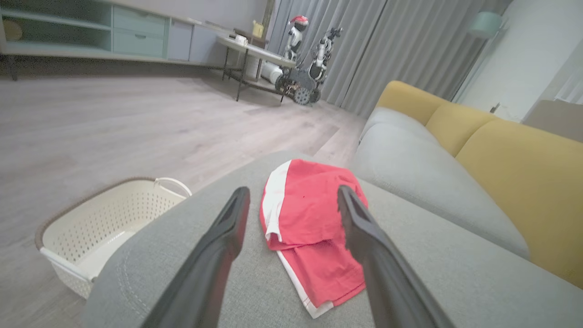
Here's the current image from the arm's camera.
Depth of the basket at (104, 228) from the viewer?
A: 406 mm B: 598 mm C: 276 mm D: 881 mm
B
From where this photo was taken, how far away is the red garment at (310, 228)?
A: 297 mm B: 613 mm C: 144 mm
A
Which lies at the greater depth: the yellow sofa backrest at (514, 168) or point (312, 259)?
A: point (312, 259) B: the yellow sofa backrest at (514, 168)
B
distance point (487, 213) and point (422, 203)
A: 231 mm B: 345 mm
A
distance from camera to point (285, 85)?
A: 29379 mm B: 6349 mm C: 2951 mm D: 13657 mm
C
